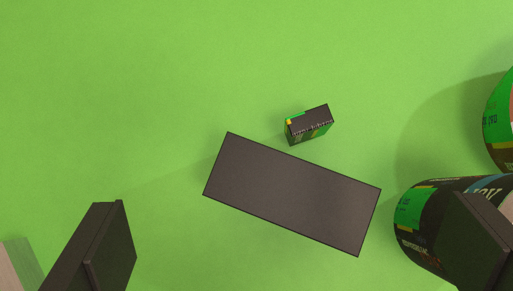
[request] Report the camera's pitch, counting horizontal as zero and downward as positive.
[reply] 82°
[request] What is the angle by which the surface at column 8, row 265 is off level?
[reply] 0°
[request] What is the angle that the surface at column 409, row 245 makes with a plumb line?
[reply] 0°
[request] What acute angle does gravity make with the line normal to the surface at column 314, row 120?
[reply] 0°
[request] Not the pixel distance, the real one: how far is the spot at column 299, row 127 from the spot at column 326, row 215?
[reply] 2.2 inches
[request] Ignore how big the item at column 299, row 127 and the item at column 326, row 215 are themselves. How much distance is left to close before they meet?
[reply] 0.5 inches
